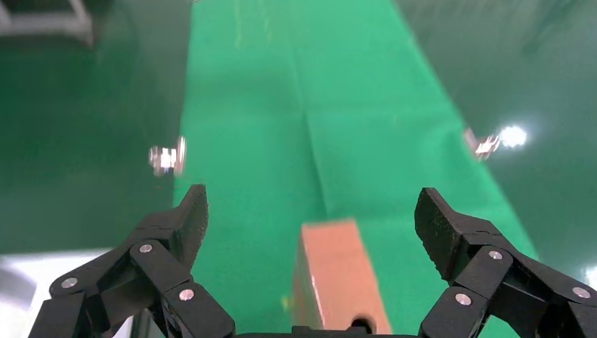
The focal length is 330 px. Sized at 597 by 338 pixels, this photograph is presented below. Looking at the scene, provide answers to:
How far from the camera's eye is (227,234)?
596 mm

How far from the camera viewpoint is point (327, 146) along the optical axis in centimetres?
71.1

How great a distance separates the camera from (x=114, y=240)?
24.48 inches

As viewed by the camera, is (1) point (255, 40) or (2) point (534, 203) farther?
(1) point (255, 40)

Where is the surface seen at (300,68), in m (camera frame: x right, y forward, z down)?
(0.004, 0.863, -0.261)

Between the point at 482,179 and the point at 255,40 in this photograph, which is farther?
the point at 255,40

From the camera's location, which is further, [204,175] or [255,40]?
[255,40]

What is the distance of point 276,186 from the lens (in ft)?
2.148

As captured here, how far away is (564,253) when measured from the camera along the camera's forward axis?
0.562 meters

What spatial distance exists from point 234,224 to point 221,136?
0.226 metres

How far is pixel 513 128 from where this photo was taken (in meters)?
0.731

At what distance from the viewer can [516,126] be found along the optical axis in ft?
2.405

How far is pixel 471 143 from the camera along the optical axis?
70.8 cm

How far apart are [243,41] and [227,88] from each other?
0.193 metres

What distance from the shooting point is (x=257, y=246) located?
0.580 m

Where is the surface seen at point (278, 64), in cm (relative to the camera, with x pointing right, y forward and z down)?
(-5.3, 87.3, -27.4)

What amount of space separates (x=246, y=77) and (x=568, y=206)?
74.1cm

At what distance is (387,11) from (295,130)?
547 millimetres

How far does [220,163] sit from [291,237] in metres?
0.228

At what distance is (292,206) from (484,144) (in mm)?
434

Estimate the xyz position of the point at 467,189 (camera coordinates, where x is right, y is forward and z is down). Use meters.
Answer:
(0.326, 0.639, 0.040)
